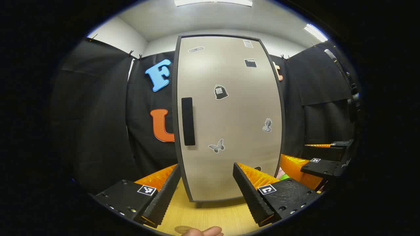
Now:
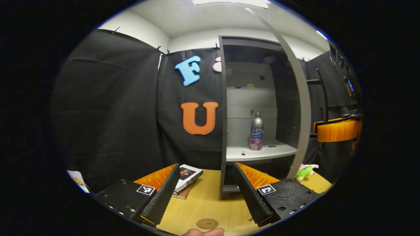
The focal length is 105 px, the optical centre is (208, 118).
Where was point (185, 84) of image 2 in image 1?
[154, 89]
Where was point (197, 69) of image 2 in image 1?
[167, 73]
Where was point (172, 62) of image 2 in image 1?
[143, 67]
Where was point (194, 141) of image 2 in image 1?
[165, 149]
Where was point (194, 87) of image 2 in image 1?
[163, 92]
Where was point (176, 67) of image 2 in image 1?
[146, 72]
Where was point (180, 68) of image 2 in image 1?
[150, 74]
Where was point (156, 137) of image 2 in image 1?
[130, 146]
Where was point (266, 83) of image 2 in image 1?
hidden
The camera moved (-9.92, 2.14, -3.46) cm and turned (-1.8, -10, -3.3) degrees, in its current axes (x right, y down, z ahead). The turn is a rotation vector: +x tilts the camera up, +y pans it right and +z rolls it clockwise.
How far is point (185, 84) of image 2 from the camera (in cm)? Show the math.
Match in image 1: (154, 89)
Lens distortion: too large to triangulate
Depth by eye: about 88.5 cm
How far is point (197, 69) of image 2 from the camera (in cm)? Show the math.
Match in image 1: (167, 73)
Lens distortion: too large to triangulate
Depth by eye: about 87.3 cm
